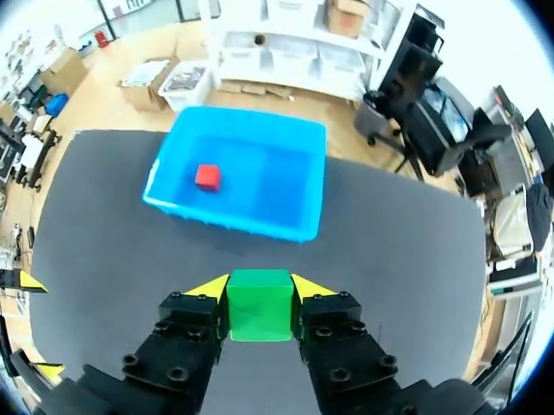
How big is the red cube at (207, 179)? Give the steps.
Real size: about 3.7 cm
Edges: (207, 164), (207, 190)
Apparent size = 190 - 164 = 26 px
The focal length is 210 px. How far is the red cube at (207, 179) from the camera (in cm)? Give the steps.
Depth = focal length * real size / apparent size = 210 * 3.7 / 26 = 29.9 cm
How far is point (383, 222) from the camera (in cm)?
30.1
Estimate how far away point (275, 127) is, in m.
0.295
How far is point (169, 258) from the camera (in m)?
0.274
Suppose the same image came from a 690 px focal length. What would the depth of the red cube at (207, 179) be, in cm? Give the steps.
Depth = focal length * real size / apparent size = 690 * 3.7 / 26 = 98.2 cm
